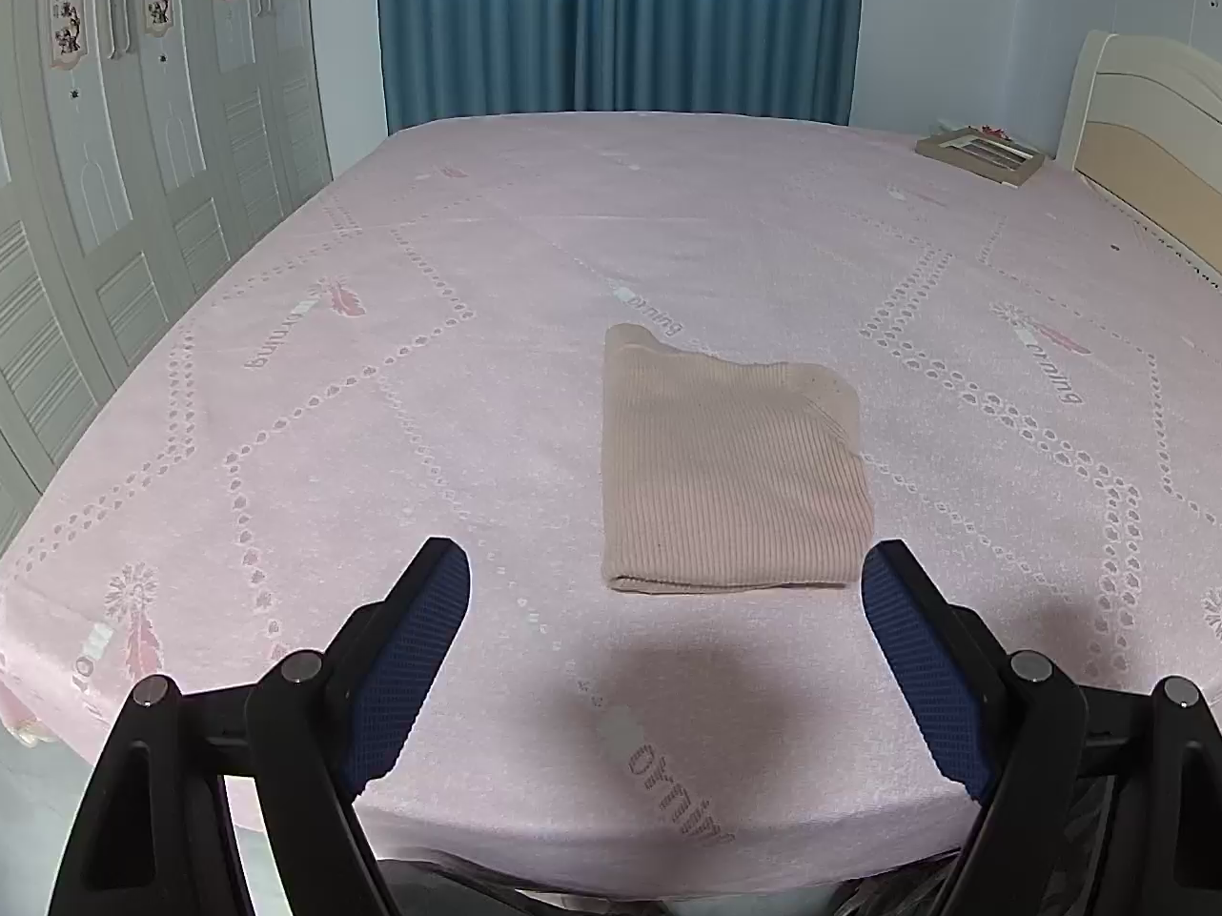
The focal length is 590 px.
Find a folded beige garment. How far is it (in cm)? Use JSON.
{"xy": [733, 463], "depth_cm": 48.6}
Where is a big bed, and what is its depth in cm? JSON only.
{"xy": [504, 320], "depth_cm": 68.4}
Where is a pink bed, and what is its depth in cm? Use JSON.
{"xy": [390, 320], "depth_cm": 67.9}
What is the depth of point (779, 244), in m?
0.881
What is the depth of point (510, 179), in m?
1.104
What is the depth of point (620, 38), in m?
1.938
